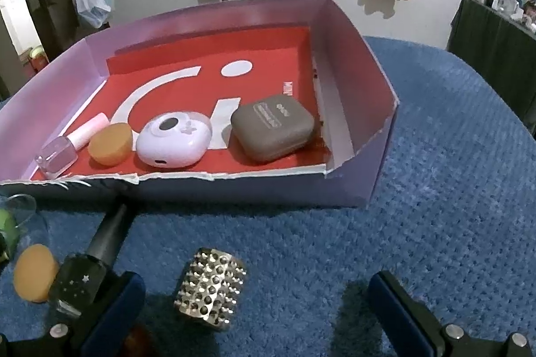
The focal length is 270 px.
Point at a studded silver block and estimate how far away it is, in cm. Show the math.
Pixel: (210, 289)
Endpoints: (182, 276), (239, 297)
Size in the image = sqrt((239 - 182)^2 + (297 - 276)^2) = 61 px
Actual size ≈ 2.5 cm
Distance = focal length * actual size / size in the image = 270 * 2.5 / 61 = 11.1 cm
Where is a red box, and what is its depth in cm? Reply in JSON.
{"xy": [348, 34], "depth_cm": 16.1}
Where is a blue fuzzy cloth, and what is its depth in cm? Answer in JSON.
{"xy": [454, 234], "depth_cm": 12.4}
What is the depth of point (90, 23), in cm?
66.6
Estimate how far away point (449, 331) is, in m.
0.060
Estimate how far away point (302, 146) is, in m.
0.173
